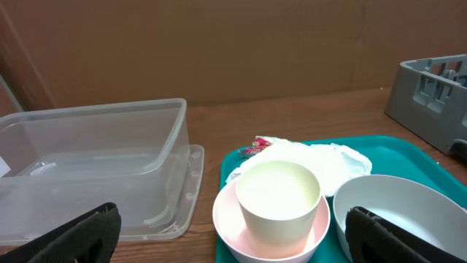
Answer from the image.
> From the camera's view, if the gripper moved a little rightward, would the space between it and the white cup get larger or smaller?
smaller
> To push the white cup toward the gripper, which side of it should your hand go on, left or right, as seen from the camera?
right
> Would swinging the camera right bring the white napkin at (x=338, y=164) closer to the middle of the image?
yes
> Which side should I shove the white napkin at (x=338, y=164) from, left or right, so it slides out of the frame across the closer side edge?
left
